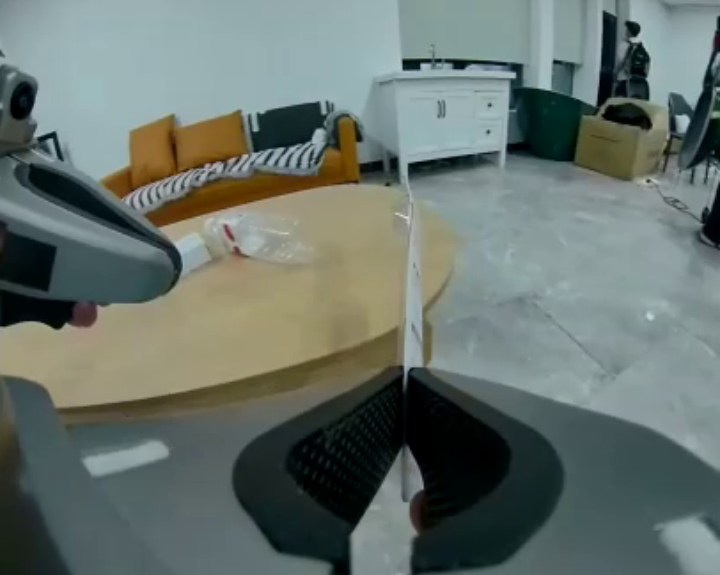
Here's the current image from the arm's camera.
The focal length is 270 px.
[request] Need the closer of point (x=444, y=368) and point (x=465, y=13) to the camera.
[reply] Point (x=444, y=368) is closest.
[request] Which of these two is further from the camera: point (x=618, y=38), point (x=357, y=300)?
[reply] My answer is point (x=618, y=38).
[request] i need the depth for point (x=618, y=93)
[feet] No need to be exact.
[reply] Estimated at 6 feet.
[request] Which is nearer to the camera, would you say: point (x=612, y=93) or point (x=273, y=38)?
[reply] Looks like point (x=273, y=38).
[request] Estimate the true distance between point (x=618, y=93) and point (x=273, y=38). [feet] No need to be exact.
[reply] Straight line: 13 feet.
